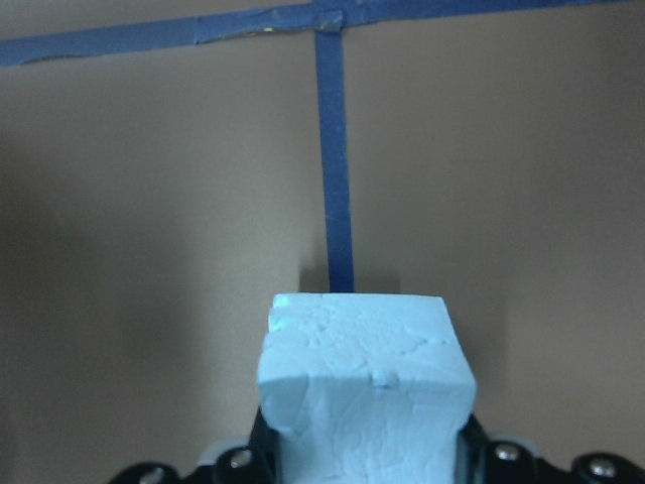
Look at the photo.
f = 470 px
1. How far does the spot at pixel column 557, row 266 lie from the point of view of this shot? In millimetres, please. Answer in JSON.
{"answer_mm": 180}
2. How much is the distance from the spot at pixel column 124, row 90 to the spot at pixel column 338, row 78? In millimetres, please. Answer in JSON.
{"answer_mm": 85}
3. From the spot at pixel column 122, row 90, how far is the spot at pixel column 476, row 367? In millimetres, please. Answer in JSON.
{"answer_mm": 181}
4. What's the distance from my viewpoint to the spot at pixel column 476, row 367? In millimetres, please. Answer in JSON.
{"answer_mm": 192}
5. How far into the scene is the spot at pixel column 124, row 90, counting from the camera? In millimetres, please. Answer in JSON.
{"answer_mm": 185}
